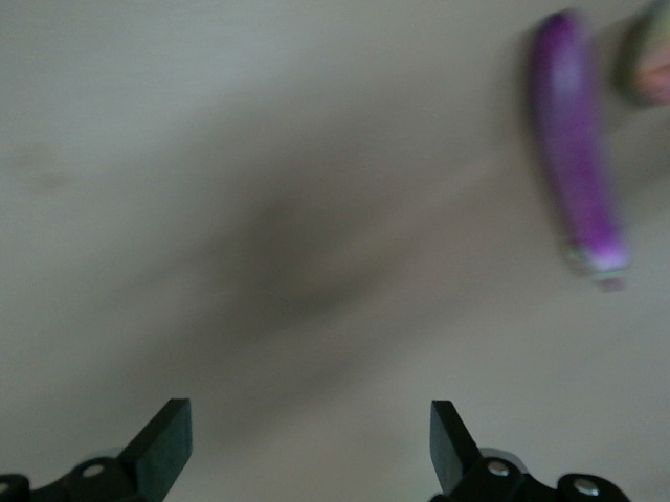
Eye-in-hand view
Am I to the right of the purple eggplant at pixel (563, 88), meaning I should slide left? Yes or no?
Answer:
No.
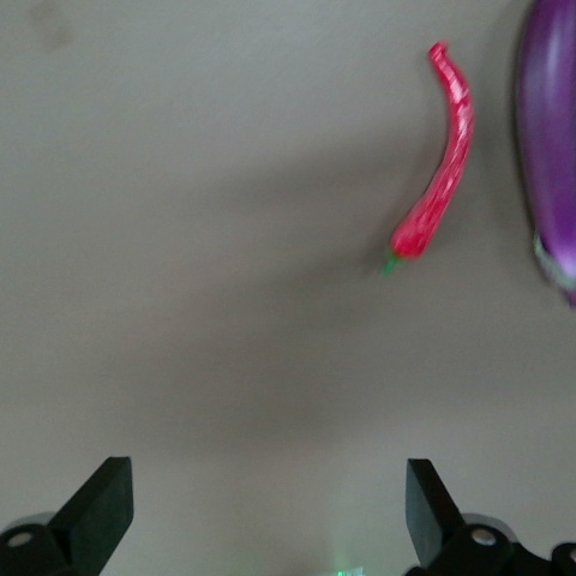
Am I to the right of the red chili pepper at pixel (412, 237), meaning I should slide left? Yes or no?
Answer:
No.
